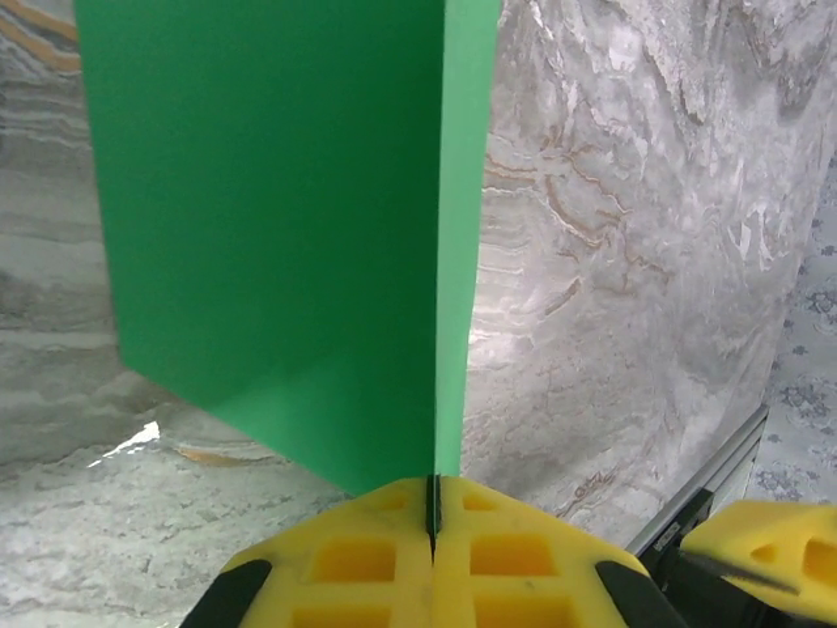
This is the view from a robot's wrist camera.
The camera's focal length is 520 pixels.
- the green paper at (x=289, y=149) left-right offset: 2.0 centimeters to the left
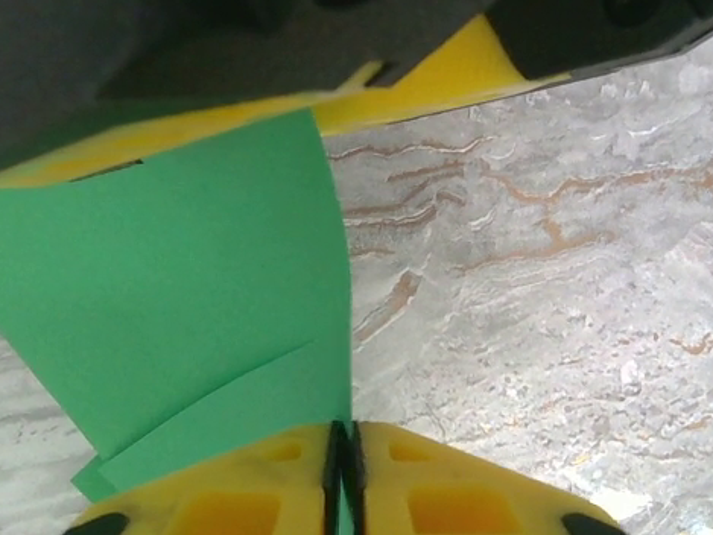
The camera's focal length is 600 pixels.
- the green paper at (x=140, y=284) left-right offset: 4.9 centimeters to the left
